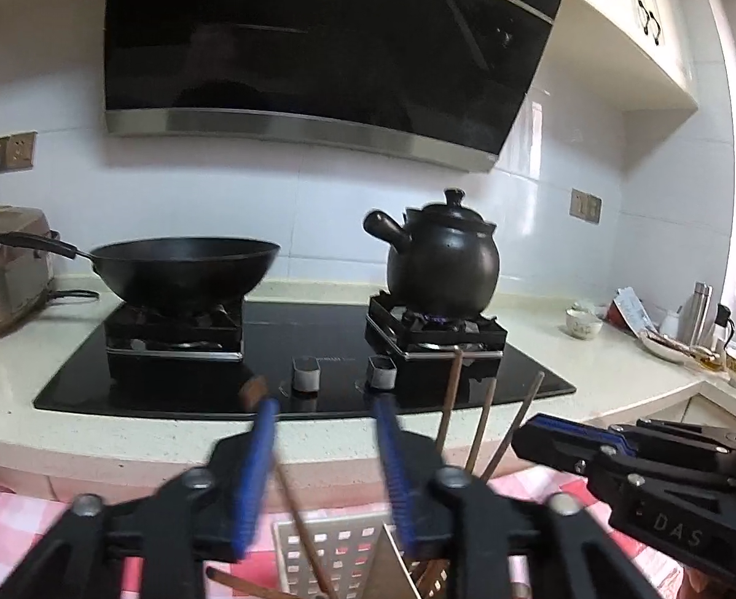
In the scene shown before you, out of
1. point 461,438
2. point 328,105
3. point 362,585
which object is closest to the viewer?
point 362,585

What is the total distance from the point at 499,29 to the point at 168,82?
67.7 cm

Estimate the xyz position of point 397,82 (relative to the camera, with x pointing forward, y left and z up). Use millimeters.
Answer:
(686, -71, 443)

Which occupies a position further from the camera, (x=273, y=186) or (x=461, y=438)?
(x=273, y=186)

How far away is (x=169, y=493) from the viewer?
69mm

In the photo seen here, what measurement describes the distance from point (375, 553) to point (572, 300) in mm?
1248

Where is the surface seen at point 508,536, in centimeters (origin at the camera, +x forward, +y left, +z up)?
(6.8, -3.3, -5.1)

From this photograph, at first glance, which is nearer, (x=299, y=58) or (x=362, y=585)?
(x=362, y=585)

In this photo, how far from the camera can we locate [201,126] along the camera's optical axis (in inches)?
26.07

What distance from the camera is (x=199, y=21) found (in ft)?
1.640

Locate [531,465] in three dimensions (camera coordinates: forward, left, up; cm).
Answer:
(49.6, -25.2, -24.4)

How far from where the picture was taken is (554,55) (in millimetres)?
915

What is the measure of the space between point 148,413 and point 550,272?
1.201 metres

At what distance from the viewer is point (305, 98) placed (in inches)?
26.52

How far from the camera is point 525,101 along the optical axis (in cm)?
97.8

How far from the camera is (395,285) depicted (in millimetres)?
666

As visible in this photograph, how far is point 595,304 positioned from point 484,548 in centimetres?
148.3

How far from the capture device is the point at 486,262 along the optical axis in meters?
0.631

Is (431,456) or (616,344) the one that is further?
(616,344)

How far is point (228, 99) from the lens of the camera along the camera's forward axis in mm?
634

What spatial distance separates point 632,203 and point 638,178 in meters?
0.105

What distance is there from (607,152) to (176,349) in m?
1.477

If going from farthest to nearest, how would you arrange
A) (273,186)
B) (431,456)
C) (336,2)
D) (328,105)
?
(273,186) → (328,105) → (336,2) → (431,456)
